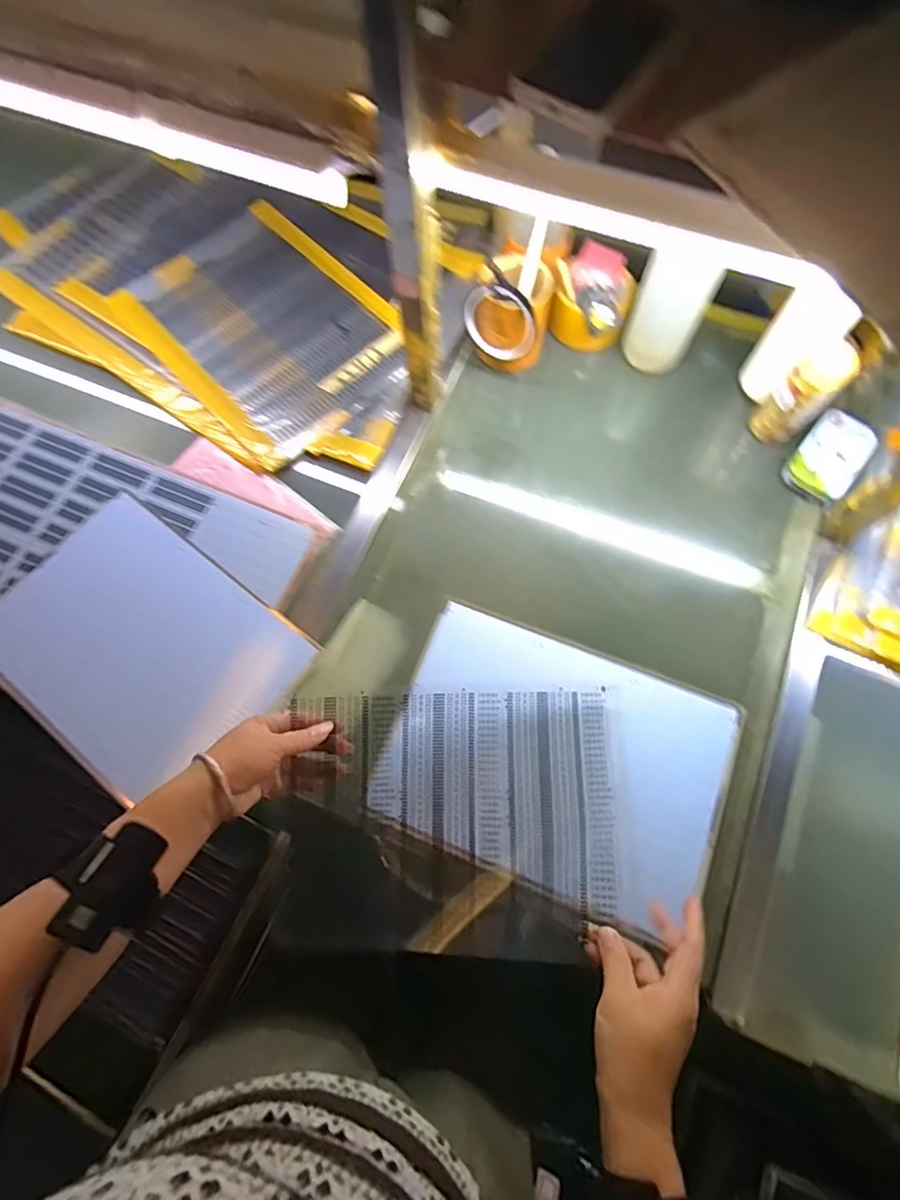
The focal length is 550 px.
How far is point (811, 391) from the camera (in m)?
0.596
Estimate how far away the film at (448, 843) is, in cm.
51.3
